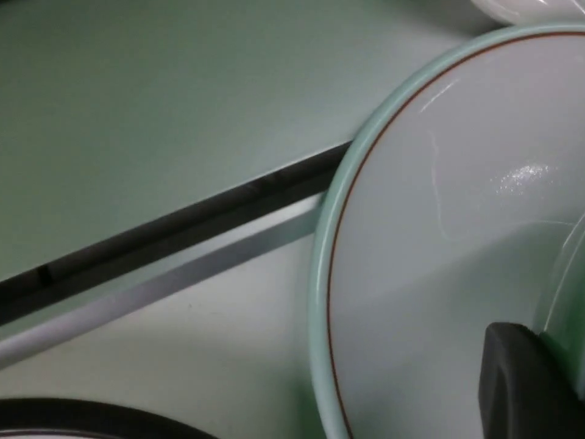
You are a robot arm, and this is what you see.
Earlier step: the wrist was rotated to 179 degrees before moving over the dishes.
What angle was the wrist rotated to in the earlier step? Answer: The wrist was rotated to 179 degrees.
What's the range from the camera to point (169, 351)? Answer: 149 mm
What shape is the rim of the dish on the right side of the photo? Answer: The rim is curved, like part of a circle.
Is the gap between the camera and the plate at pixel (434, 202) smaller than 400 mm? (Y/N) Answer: Y
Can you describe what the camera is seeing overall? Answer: A shiny white dish with a pale green edge and a thin brown line fills much of the right side, resting over a pale surface. A dark gap and a lighter strip run diagonally across the left, and parts of other round items show at the top right and bottom left. A dark gripper part is visible at the lower right.
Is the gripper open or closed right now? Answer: It can't be told from this photo, because only one dark part of what looks like the gripper is clearly in view.
